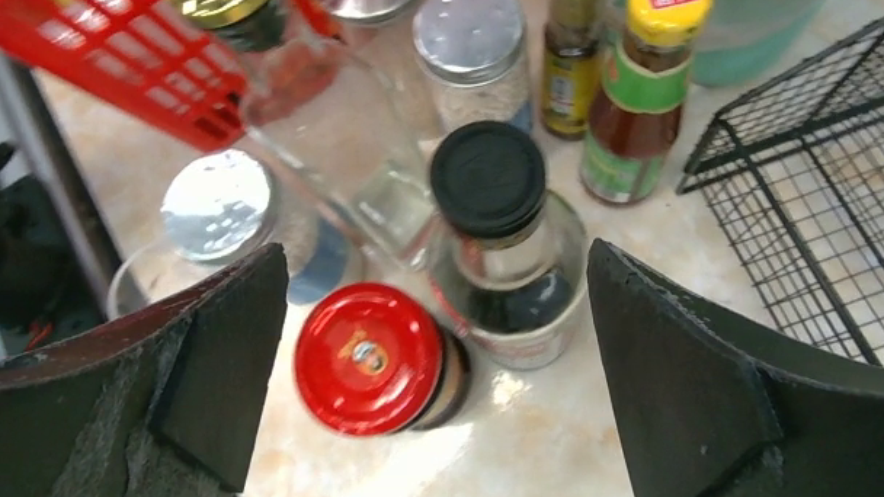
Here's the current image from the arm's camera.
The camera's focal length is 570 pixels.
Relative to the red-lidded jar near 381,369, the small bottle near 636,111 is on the right in the image.
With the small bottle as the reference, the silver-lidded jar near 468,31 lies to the left in the picture.
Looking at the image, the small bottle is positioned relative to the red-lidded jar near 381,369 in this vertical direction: up.
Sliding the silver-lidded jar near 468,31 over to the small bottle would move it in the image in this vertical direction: down.
